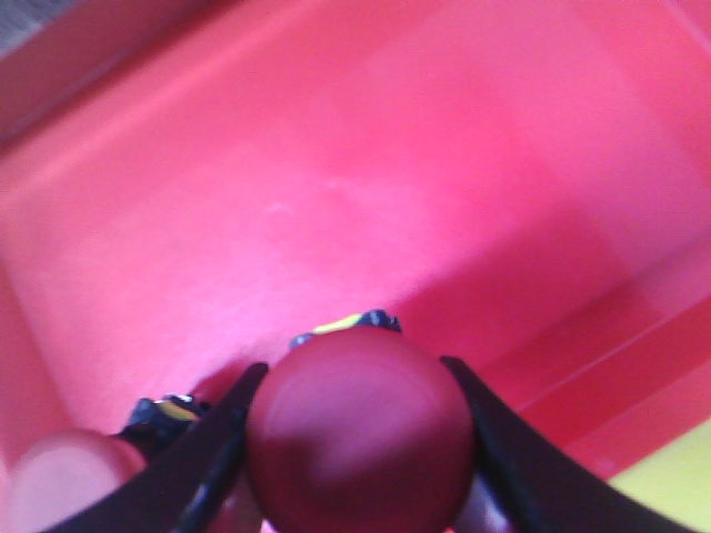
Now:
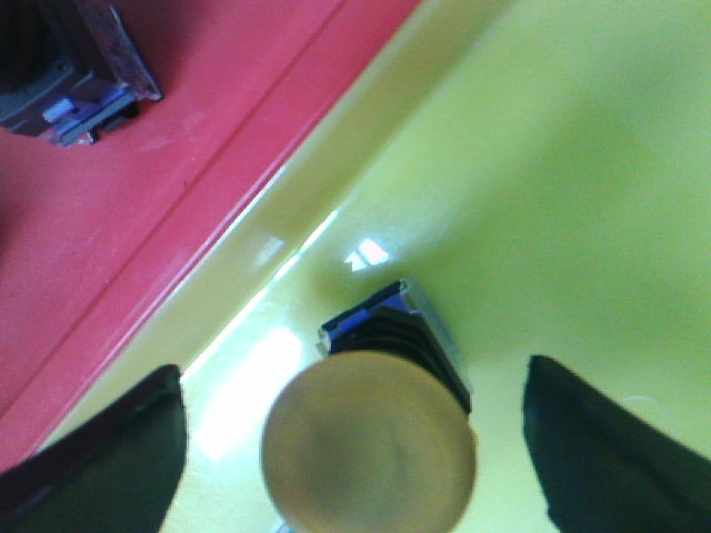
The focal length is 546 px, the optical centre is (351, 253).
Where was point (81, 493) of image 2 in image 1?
on the gripper
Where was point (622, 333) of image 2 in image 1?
out of view
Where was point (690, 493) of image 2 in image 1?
on the gripper
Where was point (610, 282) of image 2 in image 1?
out of view
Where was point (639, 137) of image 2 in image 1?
out of view
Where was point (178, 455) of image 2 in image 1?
on the gripper
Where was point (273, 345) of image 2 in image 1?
out of view
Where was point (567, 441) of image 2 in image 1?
on the gripper
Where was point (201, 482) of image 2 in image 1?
out of view
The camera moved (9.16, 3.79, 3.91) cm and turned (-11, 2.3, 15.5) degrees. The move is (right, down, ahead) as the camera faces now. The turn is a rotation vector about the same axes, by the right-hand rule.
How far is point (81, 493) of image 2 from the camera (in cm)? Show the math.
In image 1: it moves with the camera, so can't triangulate
Depth: about 7.4 cm
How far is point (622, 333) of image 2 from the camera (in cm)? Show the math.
In image 1: out of view, so can't triangulate
Depth: about 15.9 cm
